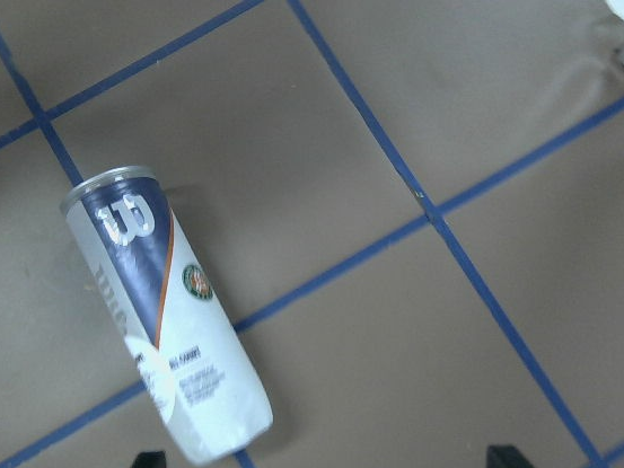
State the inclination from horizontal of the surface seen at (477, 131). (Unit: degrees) Around 0 degrees.
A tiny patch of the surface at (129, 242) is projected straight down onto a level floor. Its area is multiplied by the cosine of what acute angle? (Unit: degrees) Around 4 degrees.
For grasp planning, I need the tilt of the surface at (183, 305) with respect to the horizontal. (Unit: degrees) Around 24 degrees.
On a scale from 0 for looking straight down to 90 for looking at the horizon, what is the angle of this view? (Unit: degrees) Around 12 degrees.
